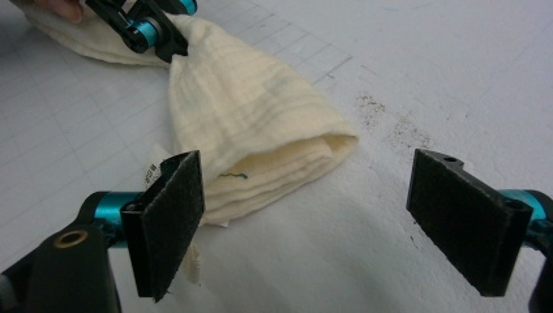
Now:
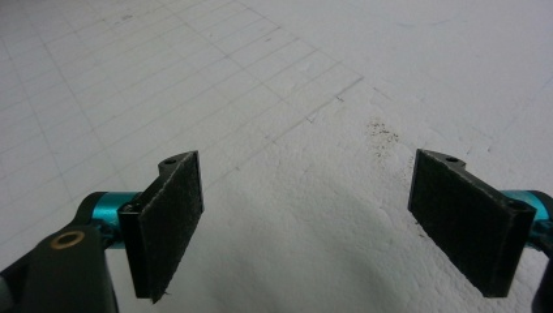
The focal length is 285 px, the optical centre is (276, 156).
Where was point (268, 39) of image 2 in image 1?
[261, 25]
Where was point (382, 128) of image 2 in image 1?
[370, 100]
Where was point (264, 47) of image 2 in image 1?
[258, 32]
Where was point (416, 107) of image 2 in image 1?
[401, 81]
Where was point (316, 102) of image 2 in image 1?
[308, 80]
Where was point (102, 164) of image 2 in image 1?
[111, 141]
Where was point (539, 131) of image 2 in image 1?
[511, 98]
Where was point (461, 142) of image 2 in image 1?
[441, 110]
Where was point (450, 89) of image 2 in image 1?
[432, 64]
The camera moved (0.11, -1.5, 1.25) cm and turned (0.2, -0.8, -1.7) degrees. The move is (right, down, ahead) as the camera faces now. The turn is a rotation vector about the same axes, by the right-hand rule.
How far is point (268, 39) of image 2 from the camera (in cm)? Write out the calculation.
In image 1: (261, 25)
Lens distortion: small
Without the rotation = (261, 25) rotated by (-0.2, 0.8, 1.7) degrees = (269, 26)
Parallax in y = 26 - 39 = -13 px
Pixels from centre = 26 - 156 = -130 px
Depth = (focal length × move down - pixels from centre × move ahead) / parallax = (285 × (-1.5) - (-130) × 1.25) / (-13) = (-427.5 - (-162.5)) / (-13) = -265 / (-13) = 20.4 cm
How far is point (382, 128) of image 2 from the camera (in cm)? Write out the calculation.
In image 1: (370, 100)
Lens distortion: small
Without the rotation = (370, 100) rotated by (-0.2, 0.8, 1.7) degrees = (376, 104)
Parallax in y = 104 - 128 = -24 px
Pixels from centre = 104 - 156 = -52 px
Depth = (focal length × move down - pixels from centre × move ahead) / parallax = (285 × (-1.5) - (-52) × 1.25) / (-24) = (-427.5 - (-65)) / (-24) = -362.5 / (-24) = 15.1 cm
